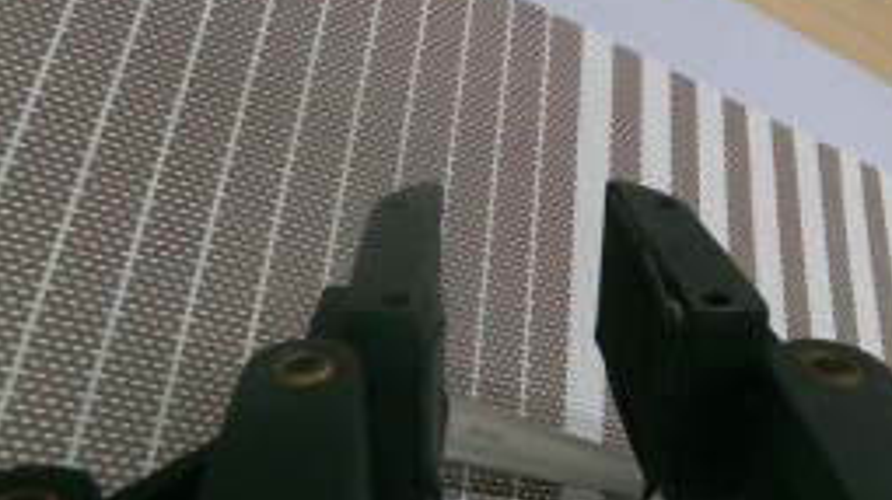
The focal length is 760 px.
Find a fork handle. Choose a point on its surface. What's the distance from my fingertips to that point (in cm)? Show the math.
Where the fingertips would meet: pixel (516, 249), depth: about 11.4 cm
Fork handle: pixel (533, 449), depth: about 17.1 cm
Forward = object depth - fingertip depth = 17.1 - 11.4 = 5.7 cm
Right of the fingertips: about 0.9 cm
Down from the fingertips: about 4.9 cm
Total distance = sqrt(forward^2 + right^2 + down^2) = sqrt(5.7^2 + 0.9^2 + 4.9^2) = 7.6 cm
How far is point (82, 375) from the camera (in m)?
0.134
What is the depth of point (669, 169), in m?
0.225
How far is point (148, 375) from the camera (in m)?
0.139
